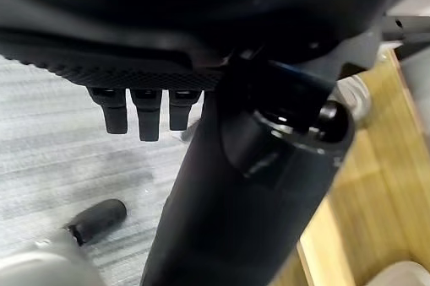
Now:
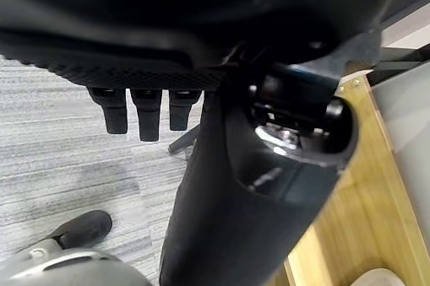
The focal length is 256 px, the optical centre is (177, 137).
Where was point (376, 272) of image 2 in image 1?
[402, 265]
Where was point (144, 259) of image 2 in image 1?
hidden
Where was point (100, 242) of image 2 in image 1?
[116, 231]
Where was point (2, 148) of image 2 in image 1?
[18, 140]
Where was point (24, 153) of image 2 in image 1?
[39, 145]
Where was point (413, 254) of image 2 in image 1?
out of view
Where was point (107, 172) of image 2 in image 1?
[121, 161]
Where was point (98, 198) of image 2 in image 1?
[112, 187]
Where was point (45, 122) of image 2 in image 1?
[57, 113]
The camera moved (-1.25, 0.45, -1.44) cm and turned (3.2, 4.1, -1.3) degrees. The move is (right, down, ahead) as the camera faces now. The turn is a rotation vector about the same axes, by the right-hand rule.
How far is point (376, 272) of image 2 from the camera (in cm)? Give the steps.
Match in image 1: (402, 265)
Lens distortion: small
Without the rotation = (402, 265) rotated by (-3.2, -4.1, 1.3) degrees = (374, 280)
Parallax in y = 280 - 272 = 8 px, too small to triangulate
Depth: about 38.6 cm
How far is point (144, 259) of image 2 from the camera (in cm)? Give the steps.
Match in image 1: hidden, so can't triangulate
Depth: about 58.2 cm
